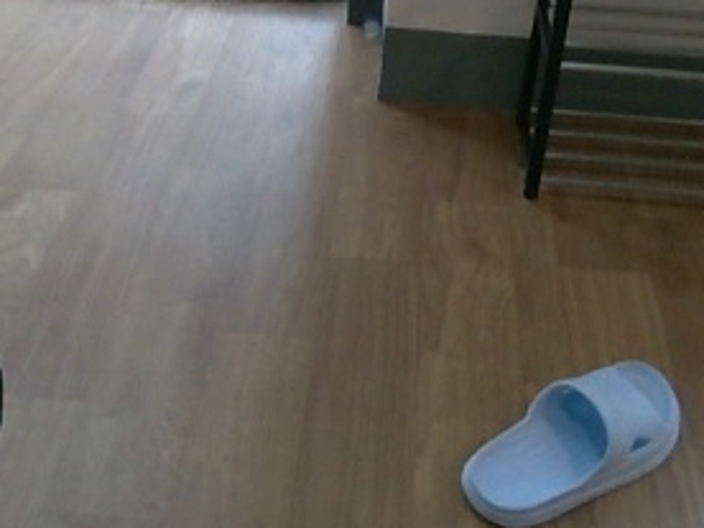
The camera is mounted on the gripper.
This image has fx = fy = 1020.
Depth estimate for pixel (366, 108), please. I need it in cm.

Pixel (366, 108) sits about 125.4cm away.

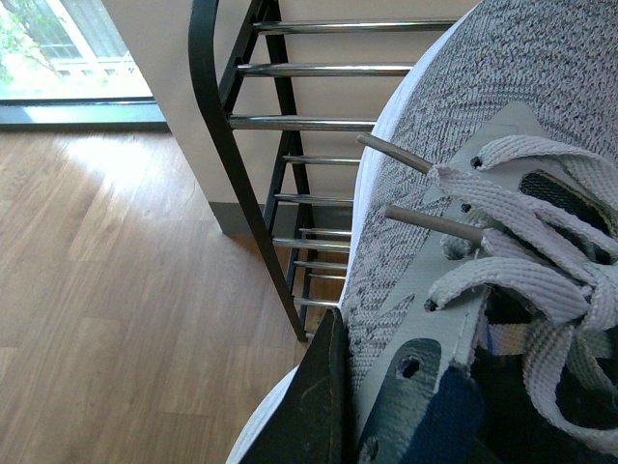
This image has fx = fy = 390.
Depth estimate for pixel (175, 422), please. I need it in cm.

Pixel (175, 422) sits about 63.3cm away.

